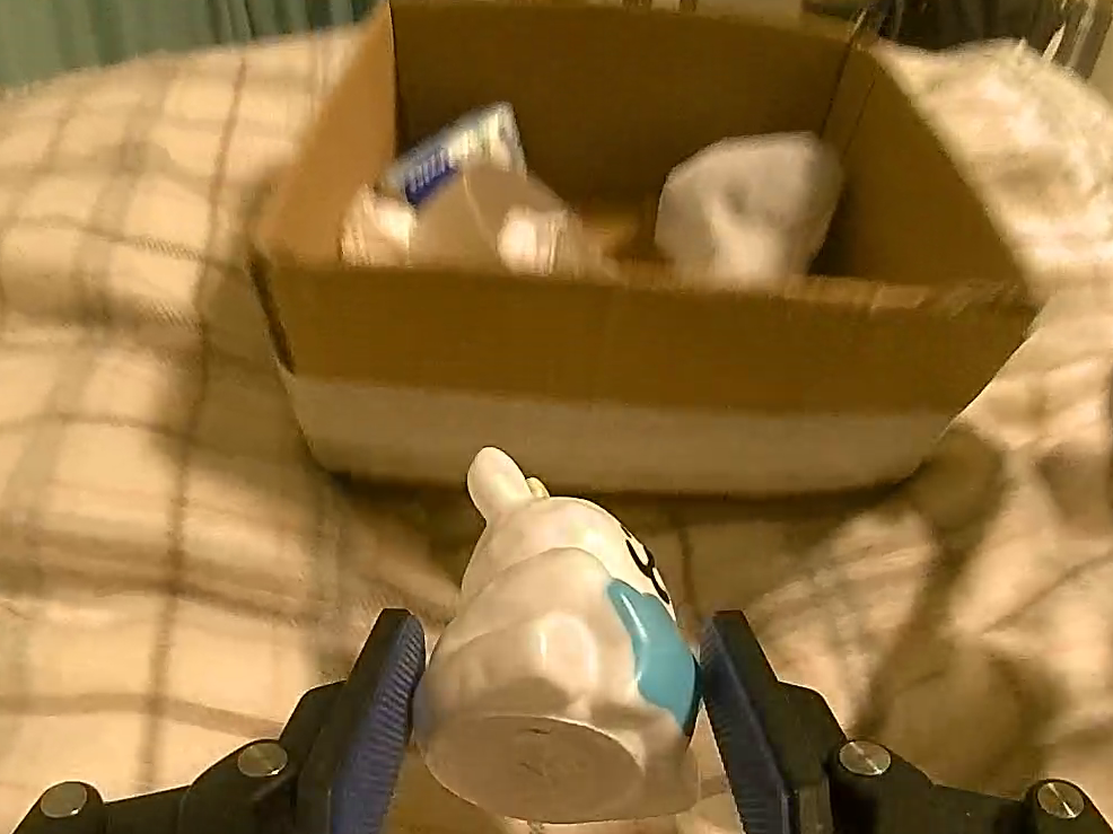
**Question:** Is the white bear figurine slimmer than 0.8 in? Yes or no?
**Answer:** No

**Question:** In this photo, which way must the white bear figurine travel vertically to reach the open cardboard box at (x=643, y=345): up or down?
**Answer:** up

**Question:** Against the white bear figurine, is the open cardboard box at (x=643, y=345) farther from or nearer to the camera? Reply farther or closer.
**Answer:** farther

